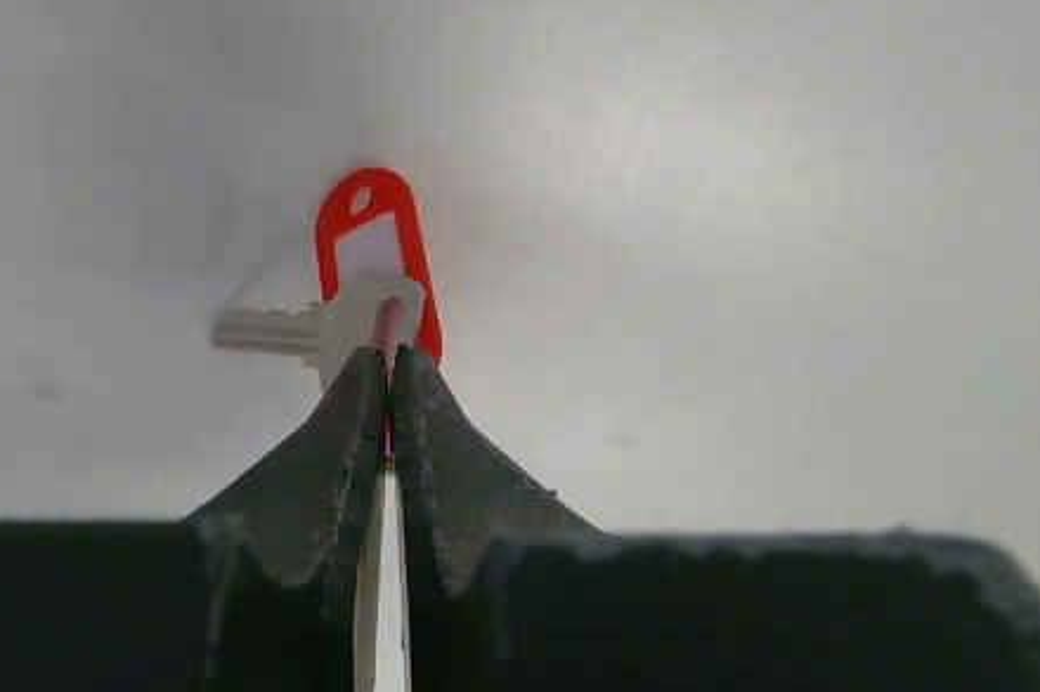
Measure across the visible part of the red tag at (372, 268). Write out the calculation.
Actual size ≈ 2.2 cm
Opposite edges: (319, 278), (426, 259)
Apparent size = √((426 - 319)² + (278 - 259)²) = 109 px
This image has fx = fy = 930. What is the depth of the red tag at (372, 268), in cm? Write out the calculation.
Depth = focal length × actual size / apparent size = 930 × 2.2 / 109 = 18.8 cm
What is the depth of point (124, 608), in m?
0.032
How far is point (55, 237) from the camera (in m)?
0.183
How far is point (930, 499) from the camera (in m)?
0.207
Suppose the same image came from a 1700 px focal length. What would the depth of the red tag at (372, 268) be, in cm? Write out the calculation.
Depth = focal length × actual size / apparent size = 1700 × 2.2 / 109 = 34.3 cm
